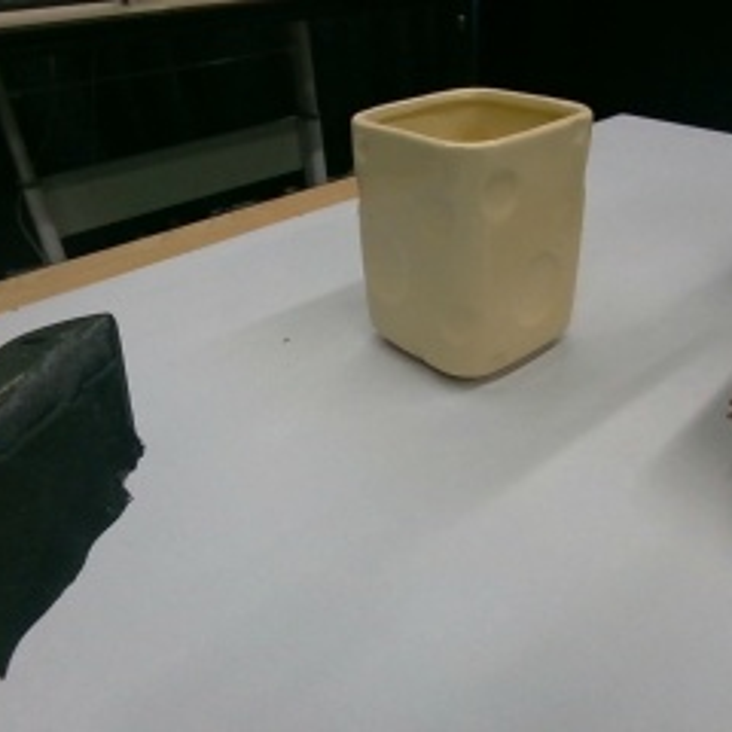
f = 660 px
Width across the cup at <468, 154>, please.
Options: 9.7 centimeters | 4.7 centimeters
9.7 centimeters
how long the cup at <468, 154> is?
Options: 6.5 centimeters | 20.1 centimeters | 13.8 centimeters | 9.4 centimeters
13.8 centimeters
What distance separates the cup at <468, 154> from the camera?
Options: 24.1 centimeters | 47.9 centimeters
24.1 centimeters
